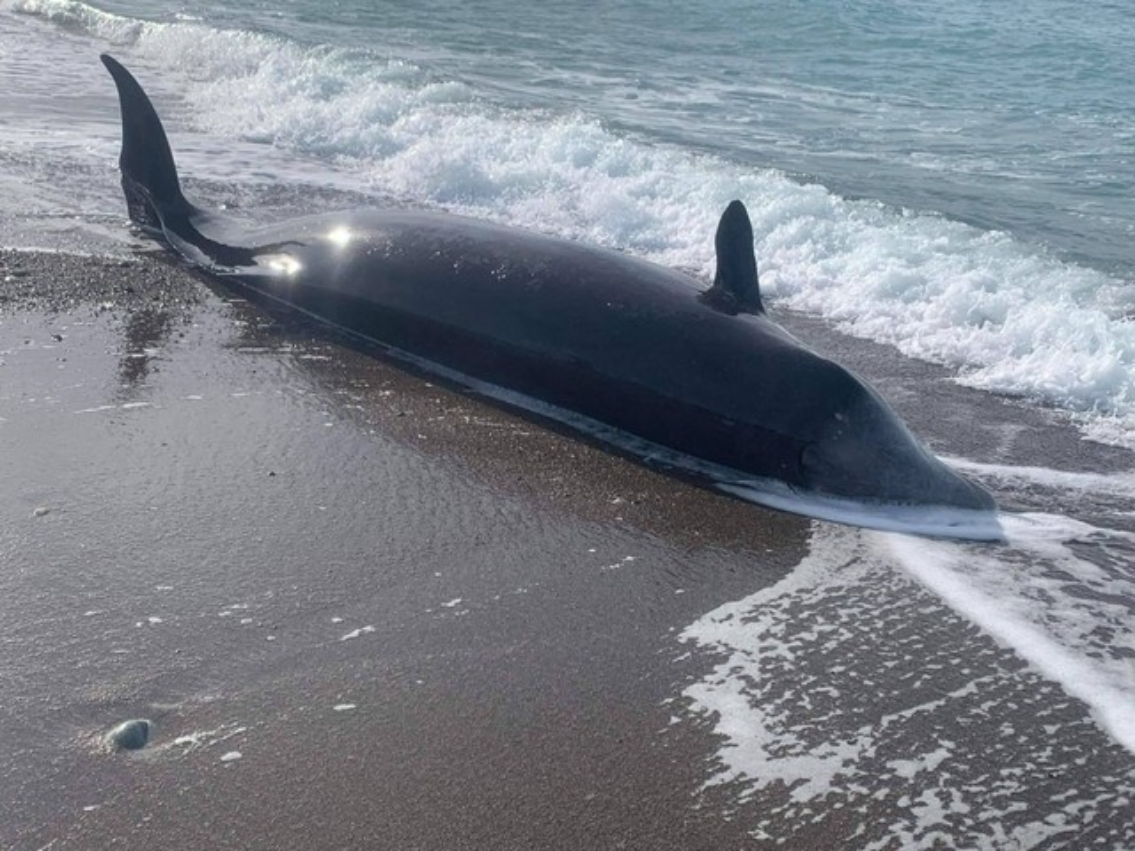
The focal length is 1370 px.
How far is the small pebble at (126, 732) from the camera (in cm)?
376.4
